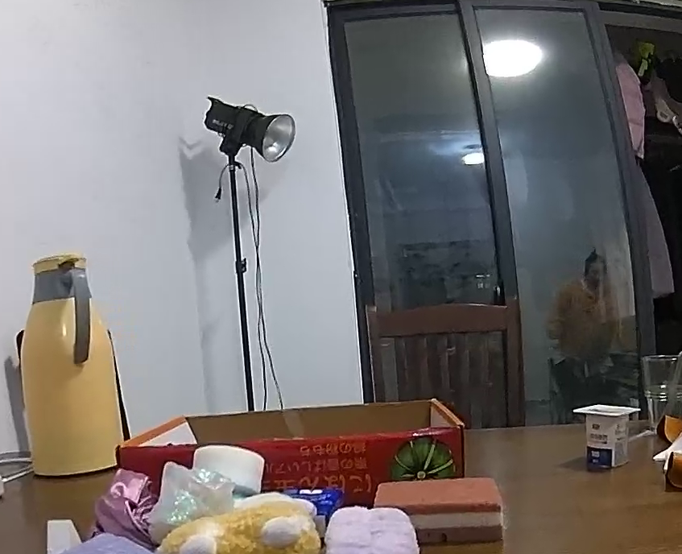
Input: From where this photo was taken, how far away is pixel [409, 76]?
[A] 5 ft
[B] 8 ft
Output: B
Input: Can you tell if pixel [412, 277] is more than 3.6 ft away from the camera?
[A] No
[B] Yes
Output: B
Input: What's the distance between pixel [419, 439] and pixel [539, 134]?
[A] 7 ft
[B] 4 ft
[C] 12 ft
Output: A
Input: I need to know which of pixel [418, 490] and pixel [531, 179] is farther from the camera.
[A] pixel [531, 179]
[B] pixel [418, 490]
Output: A
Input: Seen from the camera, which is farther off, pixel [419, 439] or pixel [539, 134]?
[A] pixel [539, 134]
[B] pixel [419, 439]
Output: A
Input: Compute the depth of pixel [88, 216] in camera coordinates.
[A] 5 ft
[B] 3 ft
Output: A
